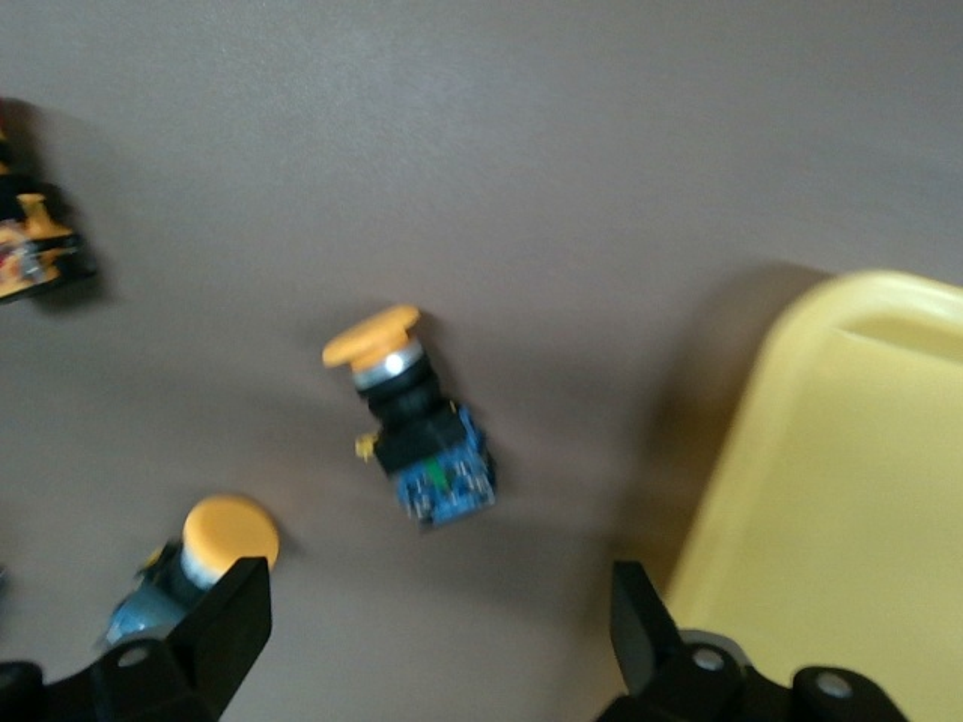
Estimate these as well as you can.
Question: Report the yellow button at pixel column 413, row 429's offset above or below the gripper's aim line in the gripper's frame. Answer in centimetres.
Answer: 3 up

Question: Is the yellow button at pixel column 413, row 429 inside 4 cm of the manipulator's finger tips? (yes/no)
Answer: No

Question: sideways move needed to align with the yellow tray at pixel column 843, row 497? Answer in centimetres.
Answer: 15 to the right

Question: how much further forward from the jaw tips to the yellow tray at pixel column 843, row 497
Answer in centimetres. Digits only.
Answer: 6

